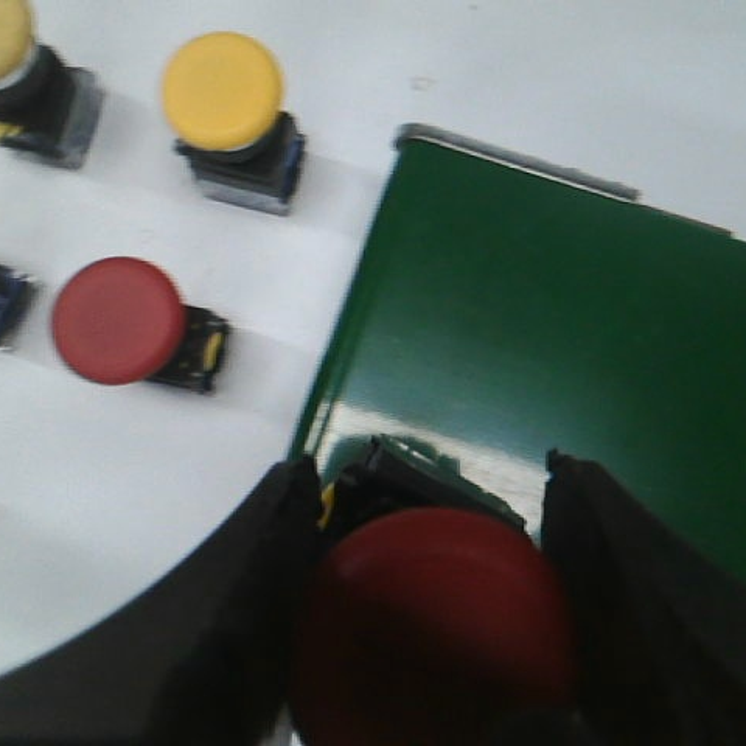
1. Would the yellow button at (221, 86) make it through a 3 inches-wide passage?
[A] Yes [B] No
A
